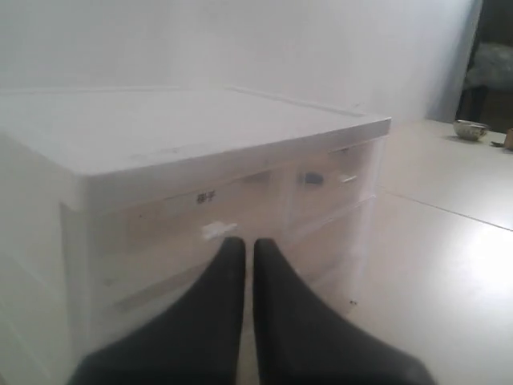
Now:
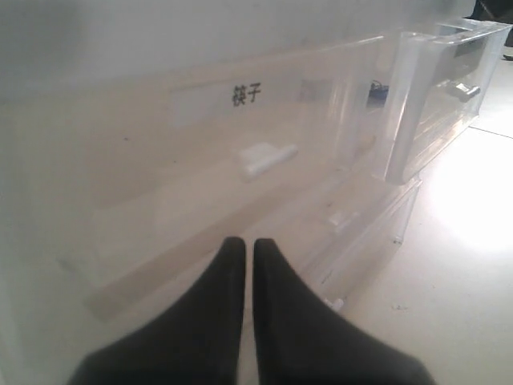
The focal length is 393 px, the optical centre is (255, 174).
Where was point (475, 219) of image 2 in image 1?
[417, 288]
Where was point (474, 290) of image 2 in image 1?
[399, 343]
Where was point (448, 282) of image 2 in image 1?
[379, 336]
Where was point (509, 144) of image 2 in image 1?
[467, 228]
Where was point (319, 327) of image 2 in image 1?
on the gripper
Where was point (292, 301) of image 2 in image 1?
on the gripper
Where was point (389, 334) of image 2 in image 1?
hidden
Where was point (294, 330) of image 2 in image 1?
on the gripper
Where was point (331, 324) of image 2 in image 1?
on the gripper
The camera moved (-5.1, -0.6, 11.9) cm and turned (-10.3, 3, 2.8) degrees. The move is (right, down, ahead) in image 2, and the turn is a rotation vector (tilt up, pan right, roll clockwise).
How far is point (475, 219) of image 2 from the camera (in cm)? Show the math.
Same point in image 1: (417, 288)
Lens distortion: small
Without the rotation = (417, 288) rotated by (10.3, -3, -2.8) degrees = (392, 206)
Shift in x = 392 - 475 = -83 px
Pixels from centre = 392 - 255 = 137 px
Depth = (focal length * move right - pixels from centre * move ahead) / shift = (393 * (-5.1) - 137 * 11.9) / (-83) = (-2004.3 - 1630.3) / (-83) = -3634.6 / (-83) = 43.8 cm
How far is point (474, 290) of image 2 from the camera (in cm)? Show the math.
Same point in image 1: (399, 343)
Lens distortion: small
Without the rotation = (399, 343) rotated by (10.3, -3, -2.8) degrees = (375, 256)
Shift in x = 375 - 474 = -99 px
Pixels from centre = 375 - 255 = 120 px
Depth = (focal length * move right - pixels from centre * move ahead) / shift = (393 * (-5.1) - 120 * 11.9) / (-99) = (-2004.3 - 1428) / (-99) = -3432.3 / (-99) = 34.7 cm
